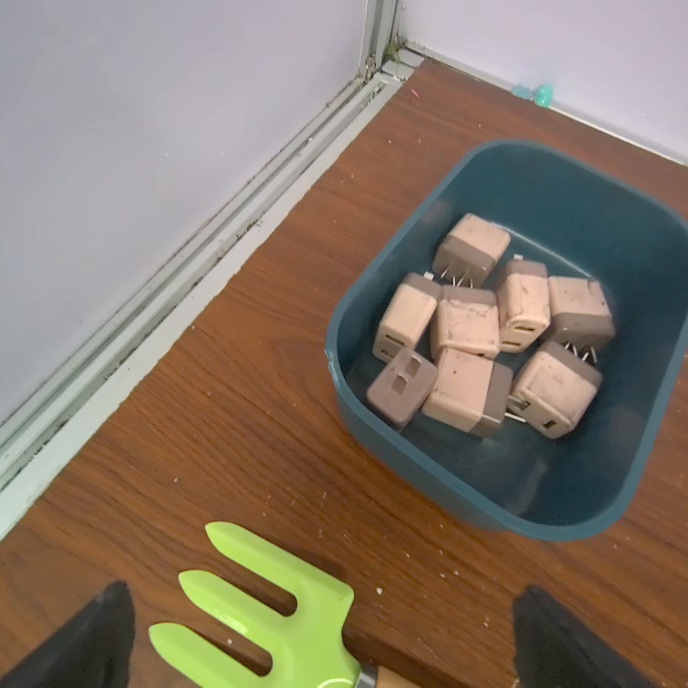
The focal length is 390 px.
Input: How far forward along the gripper's pointing direction does the green hand fork located at [272, 614] sit relative to the gripper's fingertips?
Output: About 0.058 m.
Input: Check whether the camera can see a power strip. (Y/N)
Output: N.
Input: Point to the dark teal storage box.
Output: [653, 415]
